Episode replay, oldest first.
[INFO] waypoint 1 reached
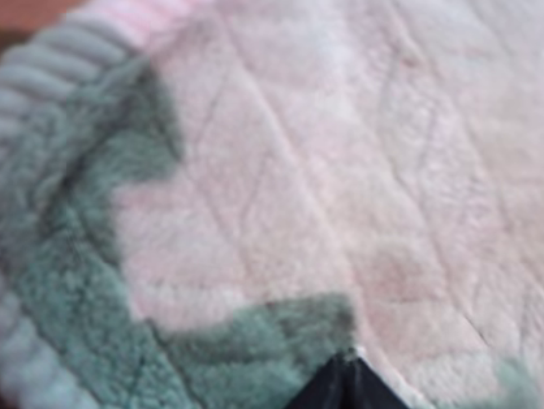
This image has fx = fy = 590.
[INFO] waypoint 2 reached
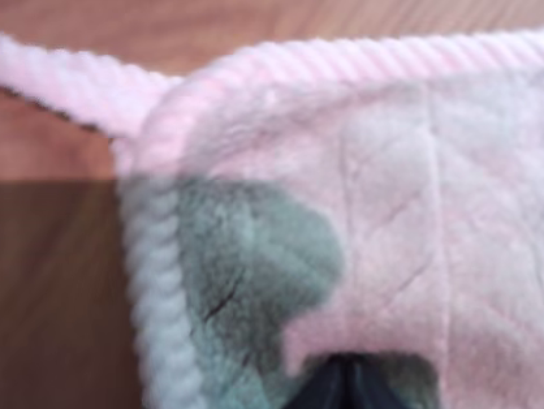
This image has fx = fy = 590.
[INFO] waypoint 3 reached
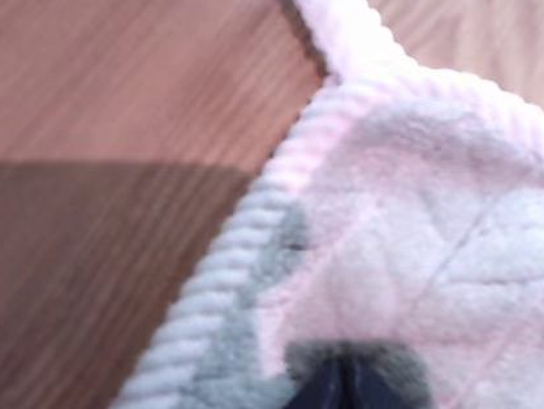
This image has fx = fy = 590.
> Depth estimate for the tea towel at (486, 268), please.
About 0.130 m
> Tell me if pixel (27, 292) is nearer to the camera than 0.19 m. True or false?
True
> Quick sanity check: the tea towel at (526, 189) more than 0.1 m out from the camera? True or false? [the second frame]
True
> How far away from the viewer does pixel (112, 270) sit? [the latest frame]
About 0.146 m
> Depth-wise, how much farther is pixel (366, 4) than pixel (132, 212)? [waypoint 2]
About 0.030 m
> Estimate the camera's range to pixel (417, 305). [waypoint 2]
About 0.128 m
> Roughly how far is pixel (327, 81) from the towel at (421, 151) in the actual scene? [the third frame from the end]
About 0.028 m
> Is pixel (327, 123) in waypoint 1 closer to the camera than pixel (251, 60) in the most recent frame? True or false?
True
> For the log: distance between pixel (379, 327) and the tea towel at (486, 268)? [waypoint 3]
About 0.028 m
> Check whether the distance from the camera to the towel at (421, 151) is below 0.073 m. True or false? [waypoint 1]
False
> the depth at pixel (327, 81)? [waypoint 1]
About 0.138 m
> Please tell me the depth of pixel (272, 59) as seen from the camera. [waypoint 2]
About 0.148 m
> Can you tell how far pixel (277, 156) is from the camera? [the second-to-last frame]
About 0.141 m
